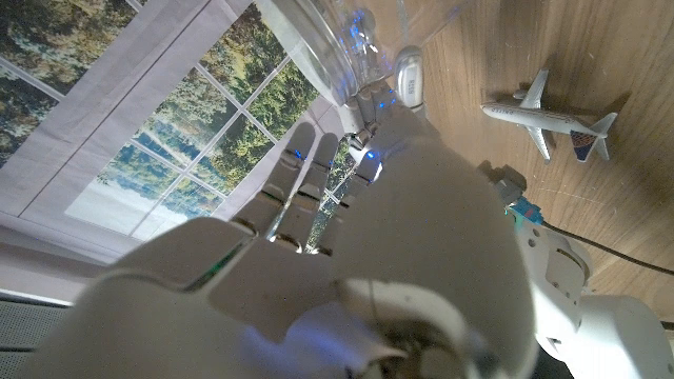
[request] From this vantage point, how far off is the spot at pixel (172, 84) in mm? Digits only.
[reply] 457
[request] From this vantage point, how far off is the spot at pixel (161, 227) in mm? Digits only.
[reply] 582
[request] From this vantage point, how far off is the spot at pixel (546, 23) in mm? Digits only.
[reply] 217
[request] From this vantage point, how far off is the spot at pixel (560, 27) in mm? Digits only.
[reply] 210
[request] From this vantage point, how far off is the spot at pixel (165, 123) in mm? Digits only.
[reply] 483
